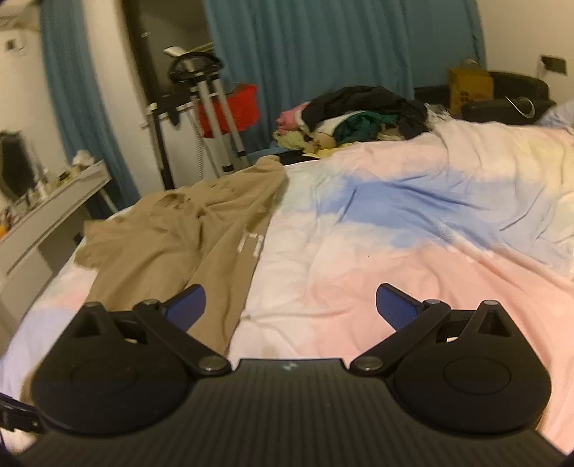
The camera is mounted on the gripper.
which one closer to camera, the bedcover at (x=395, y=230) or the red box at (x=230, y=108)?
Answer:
the bedcover
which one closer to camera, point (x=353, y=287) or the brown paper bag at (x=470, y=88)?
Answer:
point (x=353, y=287)
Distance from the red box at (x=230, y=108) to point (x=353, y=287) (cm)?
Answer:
approx. 109 centimeters
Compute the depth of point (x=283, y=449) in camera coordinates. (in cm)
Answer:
approx. 4 centimeters
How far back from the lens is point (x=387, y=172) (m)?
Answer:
approx. 0.47 meters
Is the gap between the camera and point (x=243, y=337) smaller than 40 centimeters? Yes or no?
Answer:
yes
